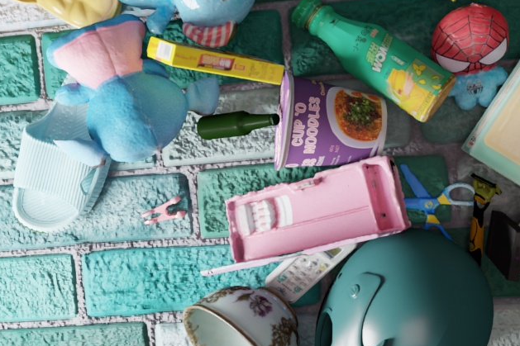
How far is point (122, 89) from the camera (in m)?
0.886
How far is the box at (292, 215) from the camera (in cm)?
88.7
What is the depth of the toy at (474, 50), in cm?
92.0
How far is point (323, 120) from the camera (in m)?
0.859
